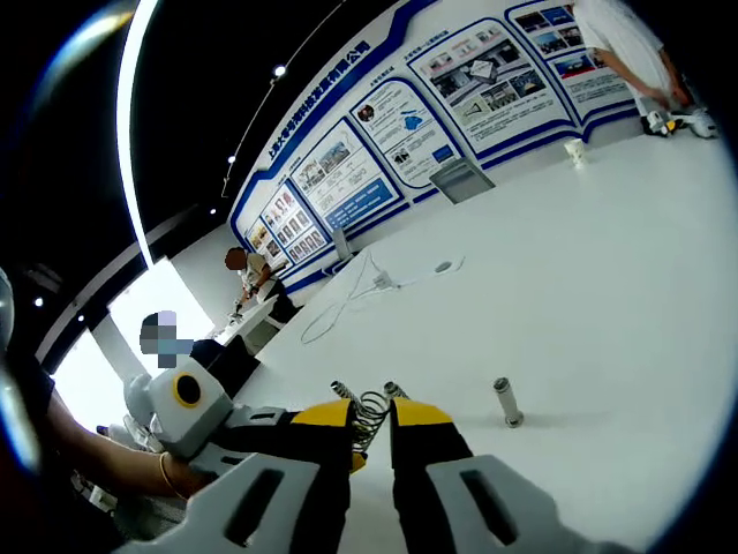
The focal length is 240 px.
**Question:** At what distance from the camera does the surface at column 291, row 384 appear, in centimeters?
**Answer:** 46.0 cm

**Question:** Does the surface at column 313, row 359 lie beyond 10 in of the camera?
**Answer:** yes

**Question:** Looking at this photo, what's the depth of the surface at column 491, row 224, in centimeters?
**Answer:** 55.2 cm

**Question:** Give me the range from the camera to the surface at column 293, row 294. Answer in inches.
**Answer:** 185.4 in

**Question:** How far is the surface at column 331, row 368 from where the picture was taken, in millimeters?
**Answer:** 427 mm

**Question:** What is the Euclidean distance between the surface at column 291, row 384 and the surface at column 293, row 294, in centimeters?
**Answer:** 448.6 cm

